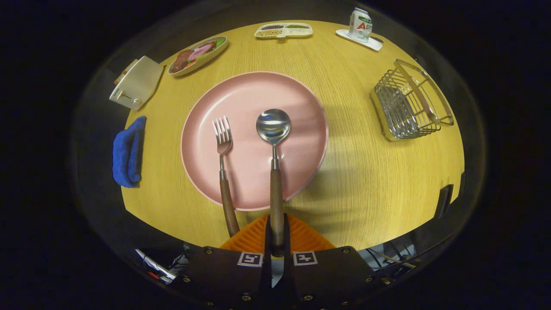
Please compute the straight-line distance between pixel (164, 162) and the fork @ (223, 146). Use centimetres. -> Looks like 14.4 centimetres.
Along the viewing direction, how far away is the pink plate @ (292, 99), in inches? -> 6.7 inches from the camera.
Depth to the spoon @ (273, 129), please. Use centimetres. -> About 15.9 centimetres from the camera.
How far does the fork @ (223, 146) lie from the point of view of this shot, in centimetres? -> Close to 16.6 centimetres.
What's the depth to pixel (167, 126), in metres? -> Maybe 0.203 metres.
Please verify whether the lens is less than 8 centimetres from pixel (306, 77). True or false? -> false
